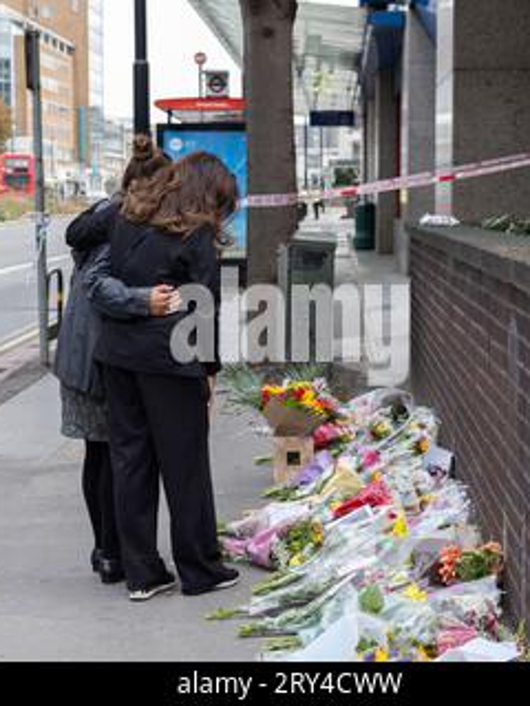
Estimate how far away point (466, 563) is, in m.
5.13
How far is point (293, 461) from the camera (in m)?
7.41
